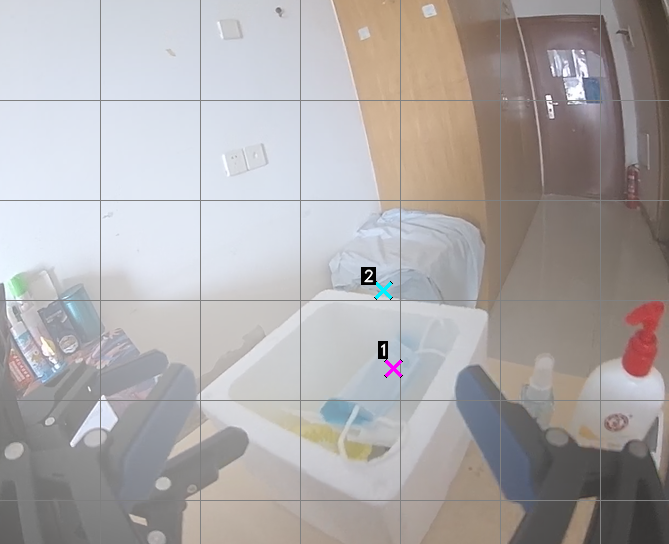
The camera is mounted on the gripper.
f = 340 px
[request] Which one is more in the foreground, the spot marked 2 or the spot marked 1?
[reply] the spot marked 1
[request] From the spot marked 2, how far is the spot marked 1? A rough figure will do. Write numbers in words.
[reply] one hundred five centimetres
